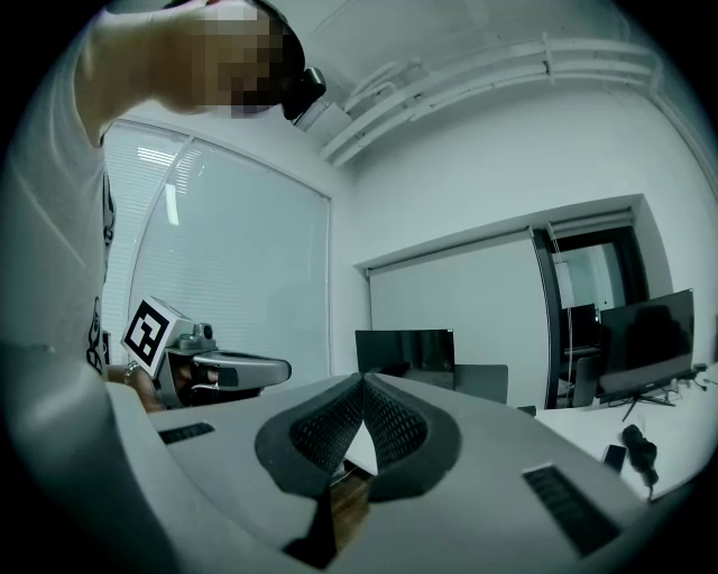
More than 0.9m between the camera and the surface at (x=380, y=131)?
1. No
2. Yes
2. Yes
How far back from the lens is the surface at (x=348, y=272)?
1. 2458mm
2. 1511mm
2. 1511mm
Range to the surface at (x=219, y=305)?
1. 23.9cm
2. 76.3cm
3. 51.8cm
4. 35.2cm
2. 76.3cm
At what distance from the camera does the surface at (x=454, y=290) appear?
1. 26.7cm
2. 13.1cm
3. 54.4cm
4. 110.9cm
4. 110.9cm
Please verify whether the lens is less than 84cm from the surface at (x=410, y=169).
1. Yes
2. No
2. No
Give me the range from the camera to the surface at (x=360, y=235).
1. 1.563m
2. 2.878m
1. 1.563m
